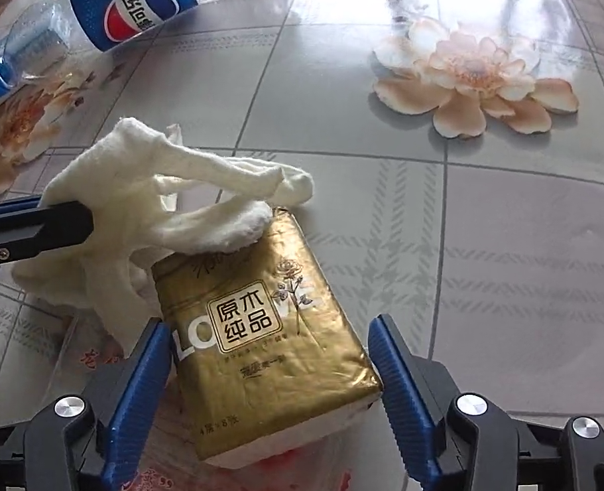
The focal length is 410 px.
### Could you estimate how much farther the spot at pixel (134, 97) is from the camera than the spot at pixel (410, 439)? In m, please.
approximately 0.149 metres

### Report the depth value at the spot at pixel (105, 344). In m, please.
approximately 0.163 metres

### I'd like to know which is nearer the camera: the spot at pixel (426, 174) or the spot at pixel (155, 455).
the spot at pixel (155, 455)

